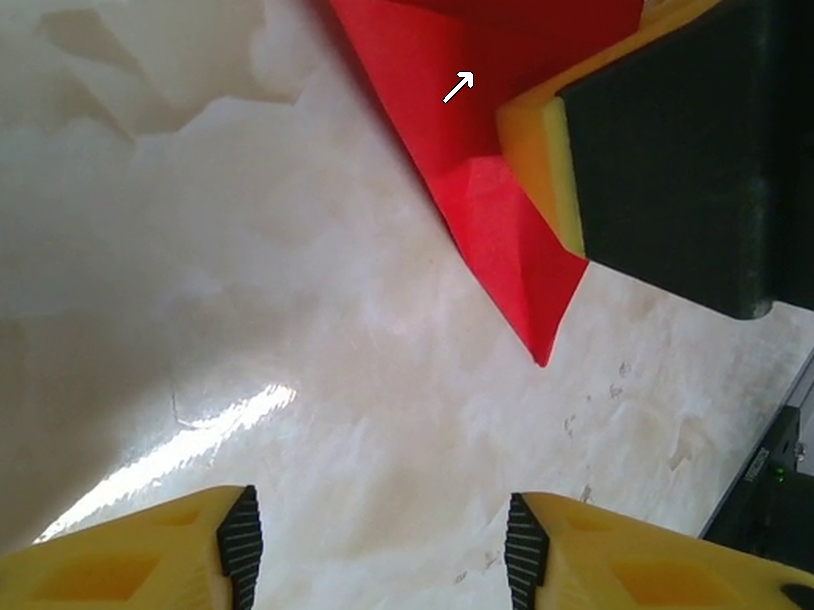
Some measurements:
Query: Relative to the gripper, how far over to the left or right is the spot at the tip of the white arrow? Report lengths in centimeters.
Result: Right by 1.9 centimeters
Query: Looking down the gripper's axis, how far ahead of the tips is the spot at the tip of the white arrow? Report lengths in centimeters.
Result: 7.6 centimeters
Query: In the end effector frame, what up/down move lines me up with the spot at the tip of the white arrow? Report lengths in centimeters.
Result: Up by 5.6 centimeters
